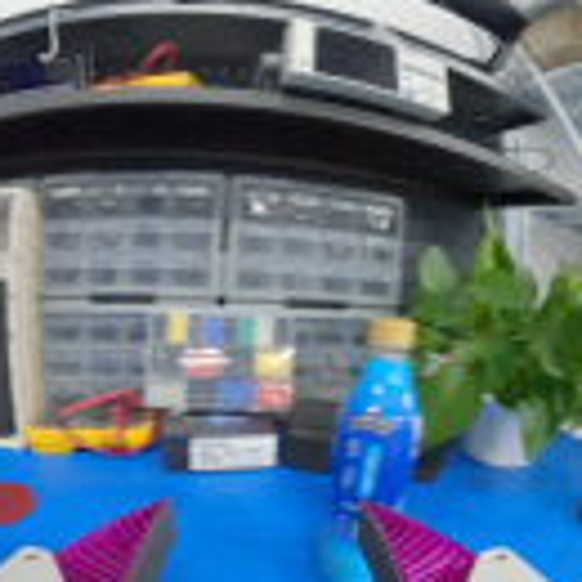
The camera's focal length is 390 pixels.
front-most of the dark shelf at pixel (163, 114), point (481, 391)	point (481, 391)
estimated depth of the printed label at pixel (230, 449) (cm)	43.6
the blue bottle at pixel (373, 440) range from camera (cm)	23.6
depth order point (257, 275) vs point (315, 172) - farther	point (315, 172)
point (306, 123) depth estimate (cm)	45.8
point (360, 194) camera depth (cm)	58.9
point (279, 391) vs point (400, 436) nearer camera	point (400, 436)
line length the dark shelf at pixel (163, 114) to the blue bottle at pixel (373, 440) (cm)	42.7
